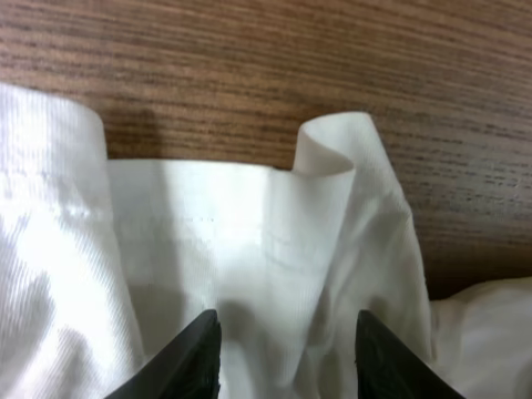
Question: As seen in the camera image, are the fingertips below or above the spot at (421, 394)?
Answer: Above

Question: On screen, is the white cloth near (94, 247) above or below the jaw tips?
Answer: Above

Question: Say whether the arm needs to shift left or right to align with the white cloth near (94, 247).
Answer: Left

